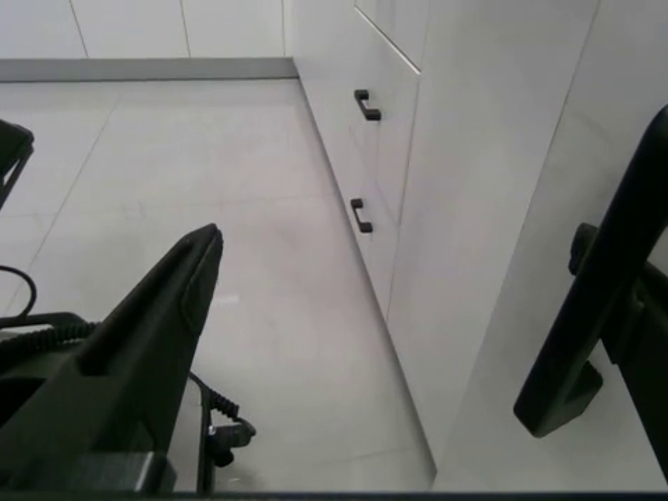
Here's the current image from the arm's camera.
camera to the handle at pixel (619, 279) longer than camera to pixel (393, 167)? No.
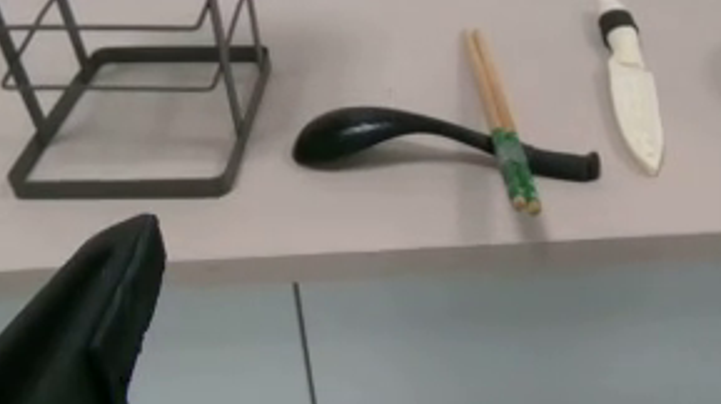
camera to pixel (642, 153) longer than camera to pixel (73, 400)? Yes.
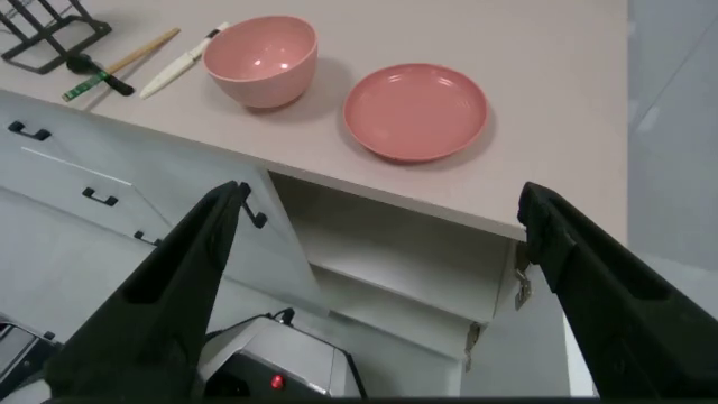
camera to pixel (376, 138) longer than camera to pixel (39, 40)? No.
